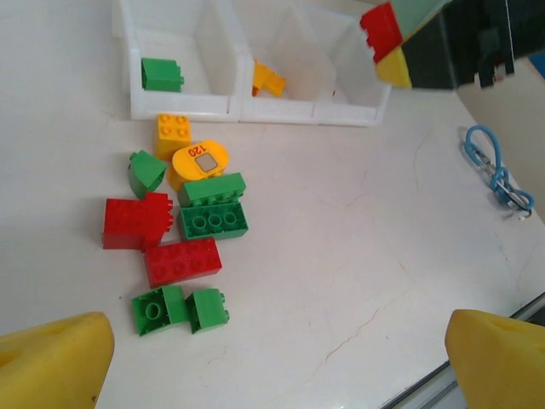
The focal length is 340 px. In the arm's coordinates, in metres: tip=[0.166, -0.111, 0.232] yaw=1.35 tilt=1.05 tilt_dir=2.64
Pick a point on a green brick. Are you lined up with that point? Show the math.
Green brick: pixel (162, 74)
Going straight down, the gripper lands at: (158, 378)
Gap right in the picture ≈ -0.051 m
Gap up in the picture ≈ 0.297 m
Picture right, in the arm's axes = (cos(yaw), sin(yaw)) = (cos(1.35), sin(1.35)) = (0.219, 0.976)
Picture up, in the arm's axes = (-sin(yaw), cos(yaw)) = (-0.976, 0.219)
Move = gap right × picture right + gap up × picture up = -0.051 × (0.219, 0.976) + 0.297 × (-0.976, 0.219) = (-0.301, 0.015) m
Goal = tip + move = (0.166, -0.111) + (-0.301, 0.015) = (-0.135, -0.096) m
Distance to move = √((-0.301)² + 0.015²) = 0.301 m
Lined up (within 0.02 m)? 0.301 ≥ 0.02, so no
